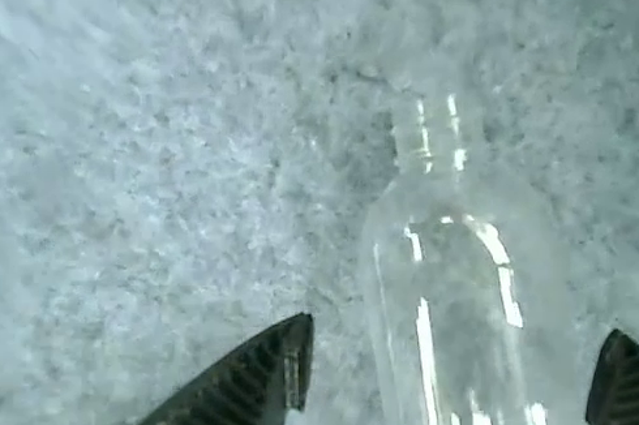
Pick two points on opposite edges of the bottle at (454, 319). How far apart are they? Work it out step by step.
Physical size: about 5.4 cm
Edges: (371, 333), (567, 302)
Size in the image = sqrt((567 - 371)^2 + (333 - 302)^2) = 198 px
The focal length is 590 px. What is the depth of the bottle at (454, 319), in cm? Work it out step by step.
Depth = focal length * physical size / size in the image = 590 * 5.4 / 198 = 16.1 cm
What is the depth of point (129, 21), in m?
0.122
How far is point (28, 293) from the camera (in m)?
0.123
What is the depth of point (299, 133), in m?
0.133
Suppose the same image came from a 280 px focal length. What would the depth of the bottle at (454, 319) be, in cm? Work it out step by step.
Depth = focal length * physical size / size in the image = 280 * 5.4 / 198 = 7.6 cm
